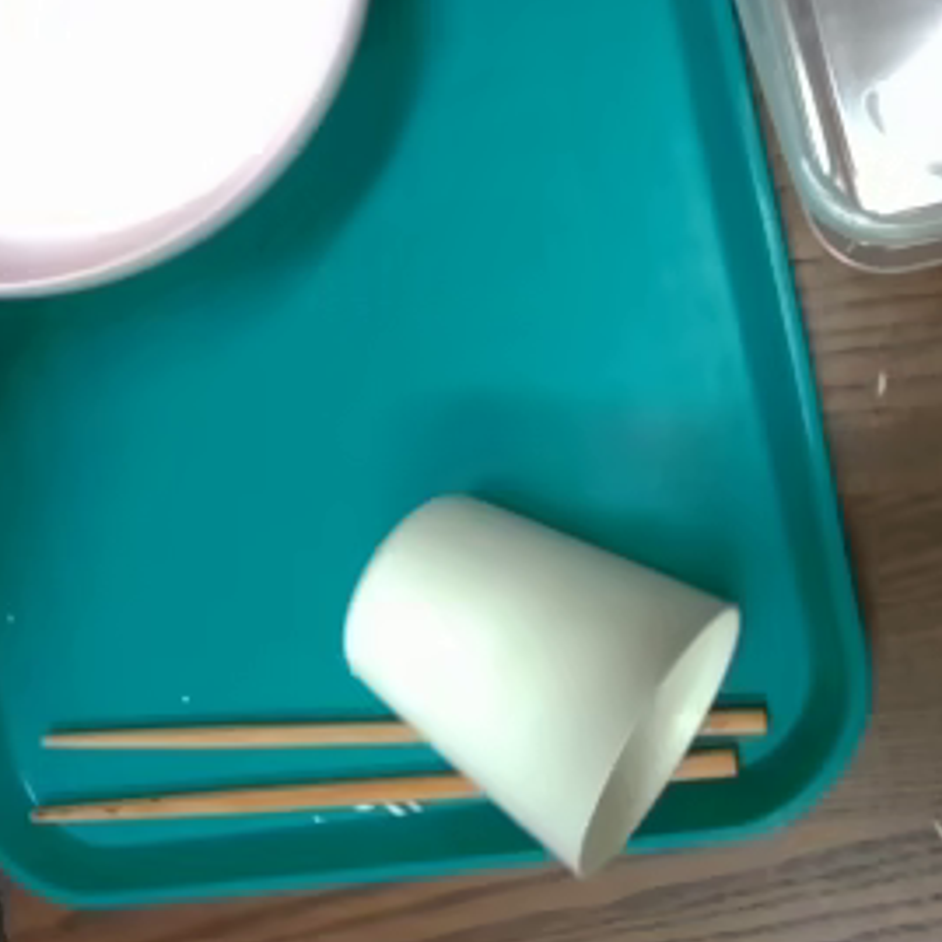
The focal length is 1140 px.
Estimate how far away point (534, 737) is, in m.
0.269
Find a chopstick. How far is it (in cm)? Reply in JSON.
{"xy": [709, 765], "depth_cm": 32.2}
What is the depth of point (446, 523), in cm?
29.2
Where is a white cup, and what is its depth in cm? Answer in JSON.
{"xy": [537, 653], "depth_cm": 26.6}
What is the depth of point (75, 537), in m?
0.378
